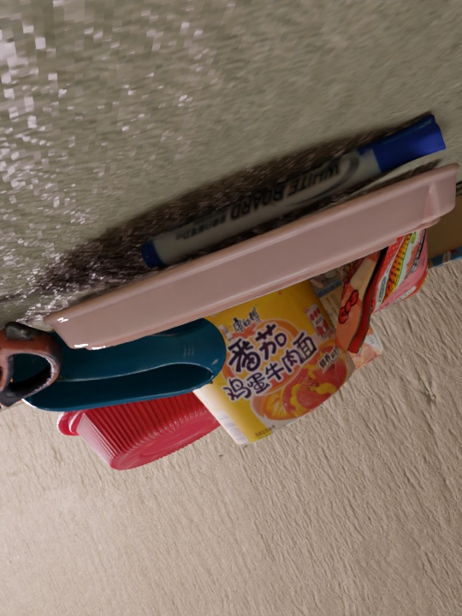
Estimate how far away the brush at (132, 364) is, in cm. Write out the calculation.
Edge pixels: (14, 379), (225, 343)
Actual size parallel to the image plane ≈ 14.0 cm
Size in the image = √((225 − 14)² + (379 − 343)²) = 214 px
Focal length ≈ 790 px
Depth = focal length × actual size ÷ size in the image = 790 × 14.0 ÷ 214 = 51.7 cm
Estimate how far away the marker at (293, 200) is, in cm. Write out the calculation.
Edge pixels: (141, 257), (439, 131)
Actual size parallel to the image plane ≈ 15.1 cm
Size in the image = √((439 − 141)² + (257 − 131)²) = 324 px
Depth = focal length × actual size ÷ size in the image = 790 × 15.1 ÷ 324 = 36.8 cm
